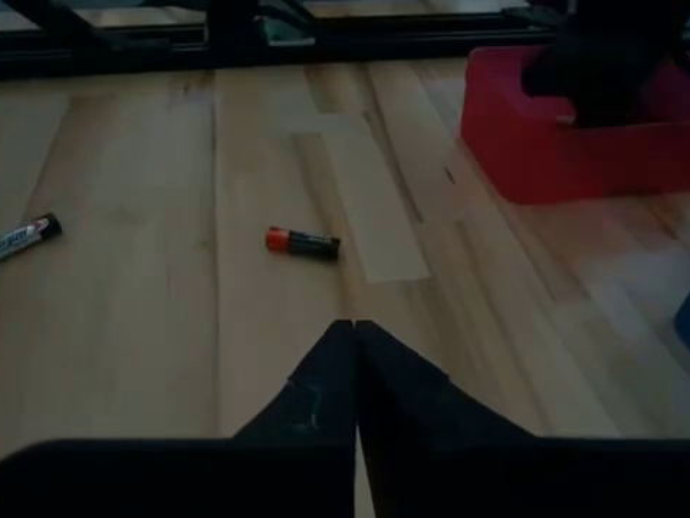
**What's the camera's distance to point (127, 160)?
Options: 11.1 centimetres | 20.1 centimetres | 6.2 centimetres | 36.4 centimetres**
36.4 centimetres

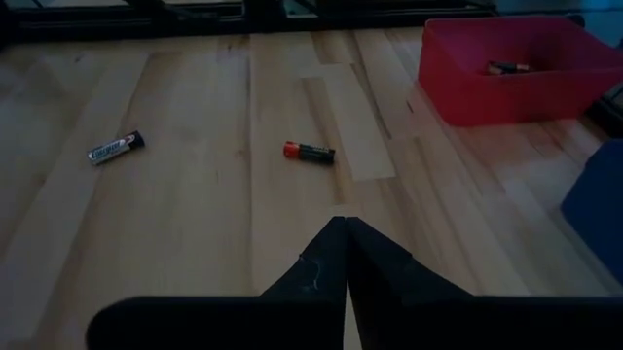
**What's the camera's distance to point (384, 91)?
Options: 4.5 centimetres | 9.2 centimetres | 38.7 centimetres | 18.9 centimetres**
38.7 centimetres

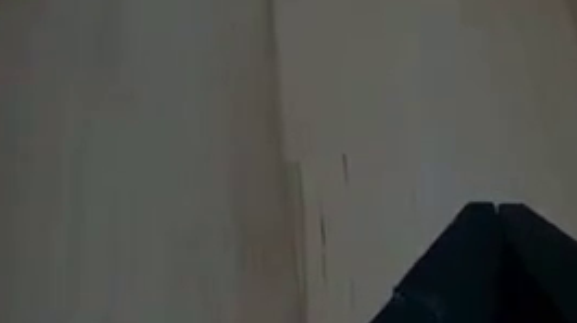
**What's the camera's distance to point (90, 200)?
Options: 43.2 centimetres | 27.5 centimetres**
27.5 centimetres

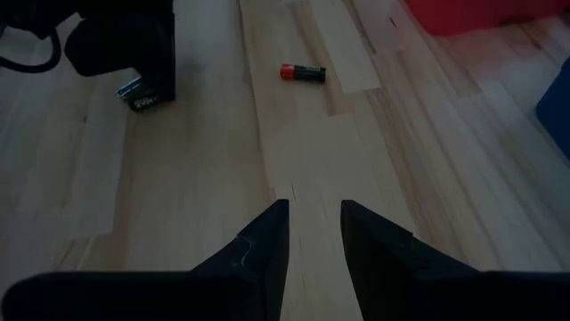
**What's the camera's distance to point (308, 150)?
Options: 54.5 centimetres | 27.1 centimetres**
27.1 centimetres

